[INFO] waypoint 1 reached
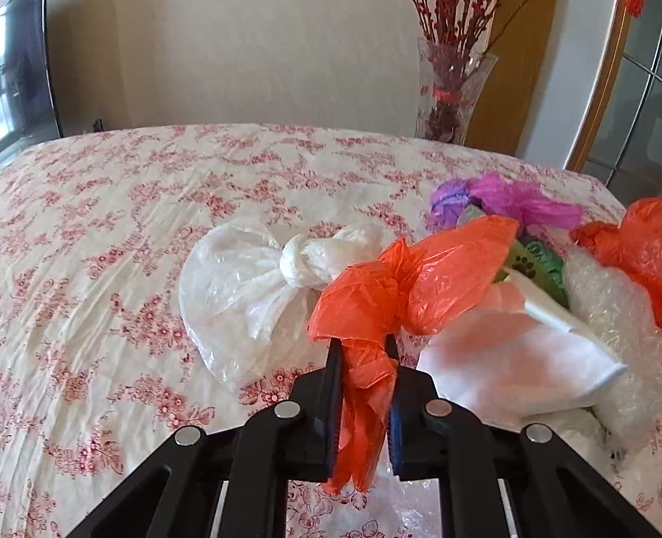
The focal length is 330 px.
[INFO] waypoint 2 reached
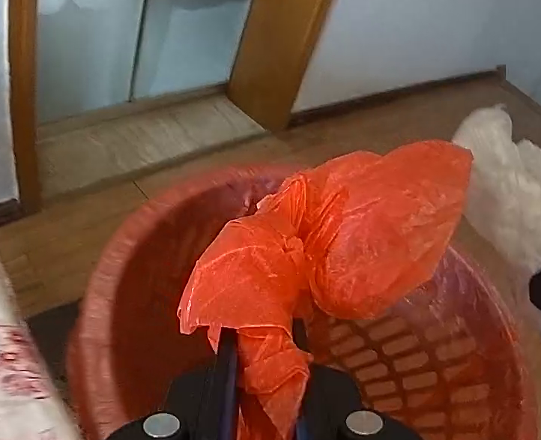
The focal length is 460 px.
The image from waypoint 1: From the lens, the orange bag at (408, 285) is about 12.2 cm away.
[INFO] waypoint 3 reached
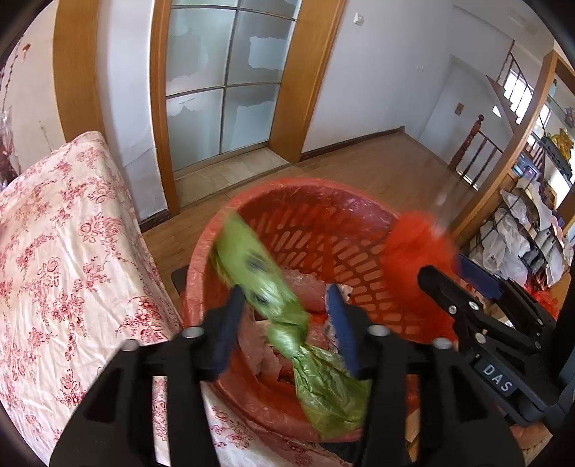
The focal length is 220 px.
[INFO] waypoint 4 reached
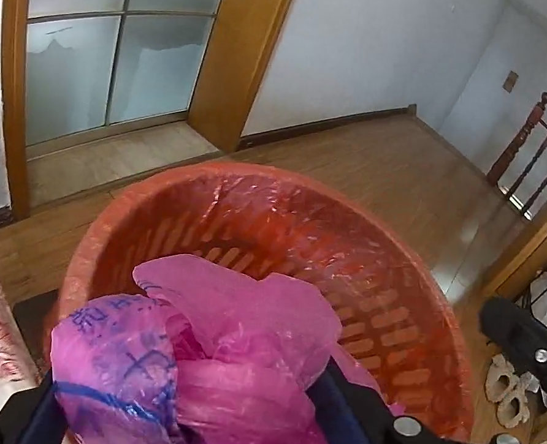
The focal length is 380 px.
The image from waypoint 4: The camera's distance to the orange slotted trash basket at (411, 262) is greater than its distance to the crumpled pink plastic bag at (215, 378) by 21.3 cm.
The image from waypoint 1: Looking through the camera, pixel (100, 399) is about 15.0 cm away.
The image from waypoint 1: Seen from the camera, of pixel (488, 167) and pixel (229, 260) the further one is pixel (488, 167).
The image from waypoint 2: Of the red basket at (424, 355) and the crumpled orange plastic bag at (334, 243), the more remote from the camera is the red basket.
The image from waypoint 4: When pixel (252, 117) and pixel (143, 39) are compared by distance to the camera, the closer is pixel (143, 39).
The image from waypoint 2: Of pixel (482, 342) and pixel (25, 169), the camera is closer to pixel (482, 342).
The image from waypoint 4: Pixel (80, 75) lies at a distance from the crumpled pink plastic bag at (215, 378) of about 141.6 cm.
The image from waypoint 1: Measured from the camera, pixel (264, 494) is 5.1 cm away.
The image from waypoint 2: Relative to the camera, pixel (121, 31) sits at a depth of 132.0 cm.
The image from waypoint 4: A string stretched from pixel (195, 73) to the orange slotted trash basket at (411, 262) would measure 159.1 cm.
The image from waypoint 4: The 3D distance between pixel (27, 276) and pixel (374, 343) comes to 97.5 cm.
